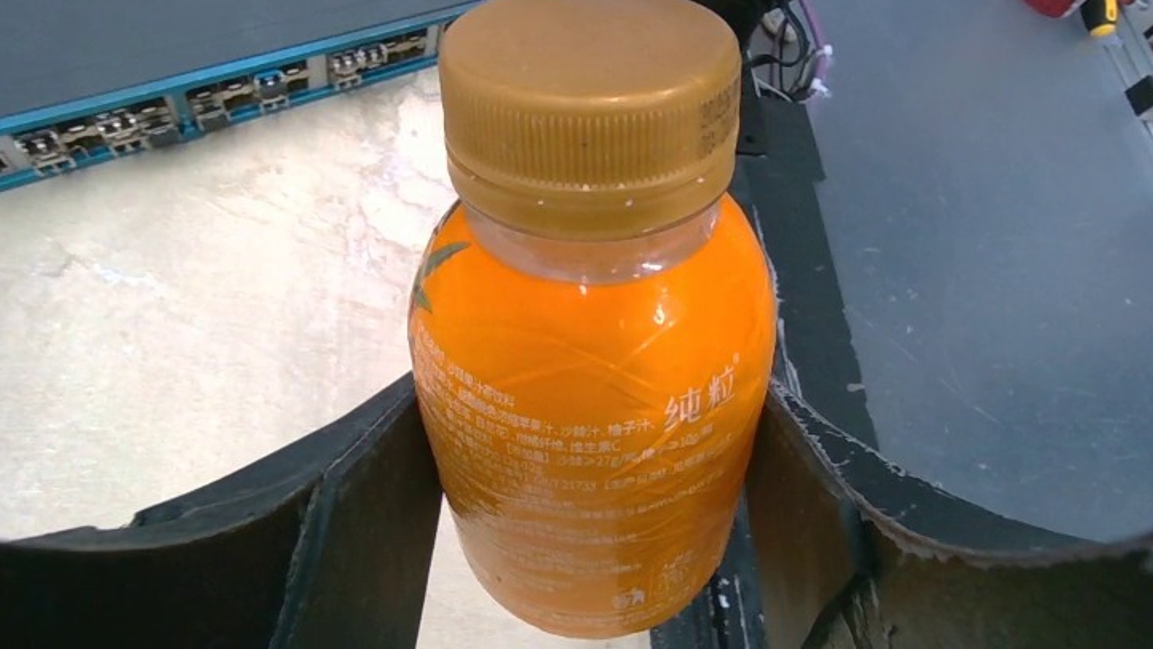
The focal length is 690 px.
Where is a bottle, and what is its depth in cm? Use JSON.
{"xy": [593, 309], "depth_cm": 9.3}
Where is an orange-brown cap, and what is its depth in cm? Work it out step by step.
Pixel: (588, 69)
Edge pixels: (444, 112), (736, 112)
Size in pixels = 736 - 444 = 292 px
Physical size ~ 3.6 cm
Depth = focal length * physical size / size in pixels = 690 * 3.6 / 292 = 8.5 cm
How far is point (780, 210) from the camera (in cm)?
44.7
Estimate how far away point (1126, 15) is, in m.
0.750
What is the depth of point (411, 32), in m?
0.377
